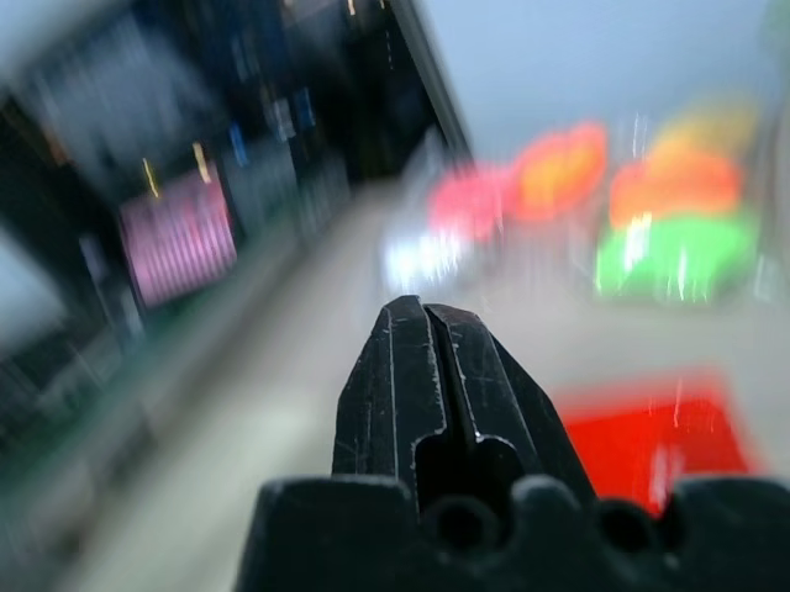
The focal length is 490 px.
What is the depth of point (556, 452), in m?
0.061
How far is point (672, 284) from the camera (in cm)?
32.6
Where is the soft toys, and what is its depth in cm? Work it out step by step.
Pixel: (558, 175)
Edges: (509, 196), (606, 148)
Span in the image = sqrt((606 - 509)^2 + (196 - 148)^2) = 108 px
Real span ≈ 10.1 cm
Depth = focal length * real span / span in the image = 490 * 10.1 / 108 = 45.8 cm
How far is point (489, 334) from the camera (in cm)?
7.8
